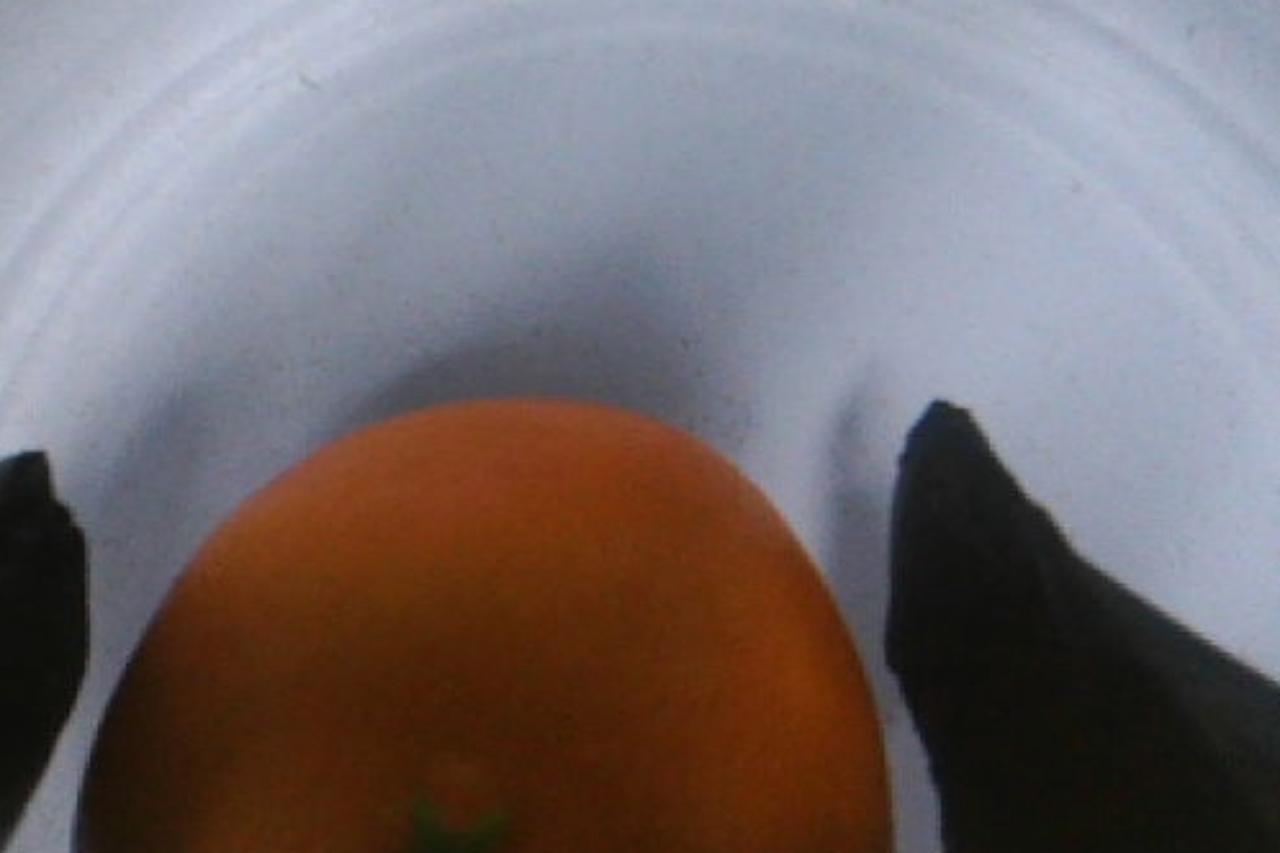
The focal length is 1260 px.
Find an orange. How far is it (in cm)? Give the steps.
Position in the image: (502, 682)
Endpoints: (124, 677), (862, 677)
Size in pixels = 862 - 124 = 738 px
Actual size: about 6.1 cm
Distance from the camera = focal length * actual size / size in pixels = 1260 * 6.1 / 738 = 10.4 cm
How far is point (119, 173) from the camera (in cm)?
16.5
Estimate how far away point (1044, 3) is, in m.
0.159
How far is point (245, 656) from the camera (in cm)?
9.9
